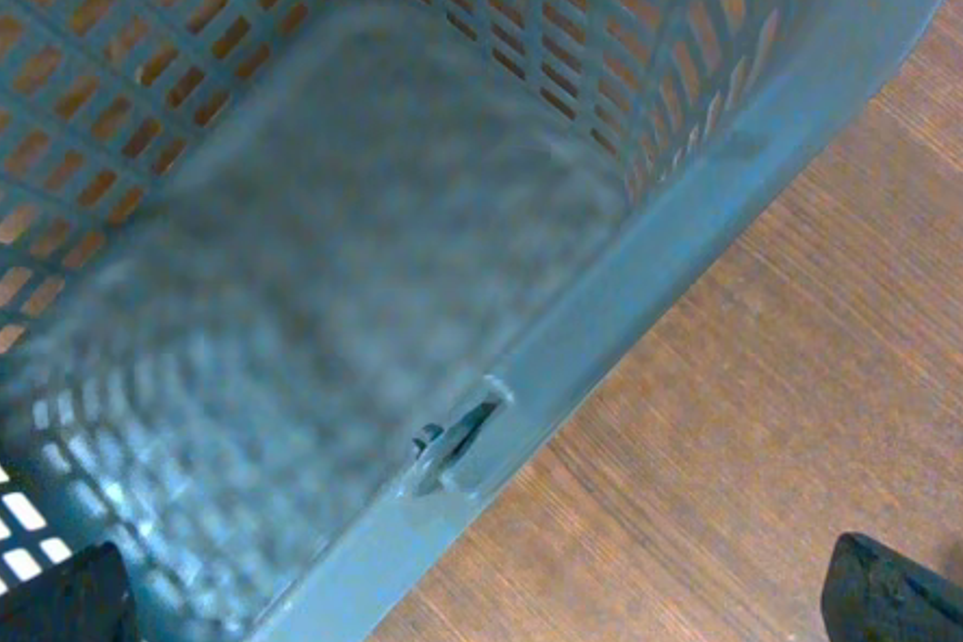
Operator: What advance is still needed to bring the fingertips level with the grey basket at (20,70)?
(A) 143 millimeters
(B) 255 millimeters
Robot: (B)
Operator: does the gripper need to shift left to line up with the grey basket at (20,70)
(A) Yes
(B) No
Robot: (A)
